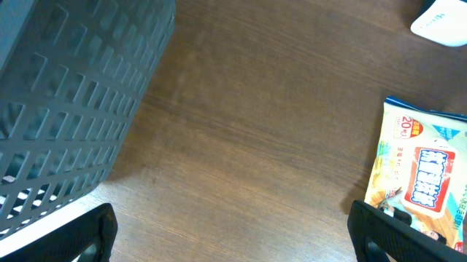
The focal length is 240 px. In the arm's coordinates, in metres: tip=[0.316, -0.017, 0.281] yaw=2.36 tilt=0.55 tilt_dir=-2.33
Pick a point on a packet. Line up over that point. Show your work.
Packet: at (417, 189)
Spot straight below the gripper: (235, 169)
Offset right in the picture ≈ 0.278 m
Offset up in the picture ≈ -0.027 m
Picture right, in the arm's axes = (cos(yaw), sin(yaw)) = (cos(2.36), sin(2.36)) = (-0.710, 0.704)
Picture up, in the arm's axes = (-sin(yaw), cos(yaw)) = (-0.704, -0.710)
Move = offset right × picture right + offset up × picture up = 0.278 × (-0.710, 0.704) + (-0.027) × (-0.704, -0.710) = (-0.178, 0.215) m
Target = tip + move = (0.316, -0.017) + (-0.178, 0.215) = (0.138, 0.198) m
Distance to move = √((-0.178)² + 0.215²) = 0.279 m
Lined up already (within 0.02 m)? 0.279 ≥ 0.02, so no
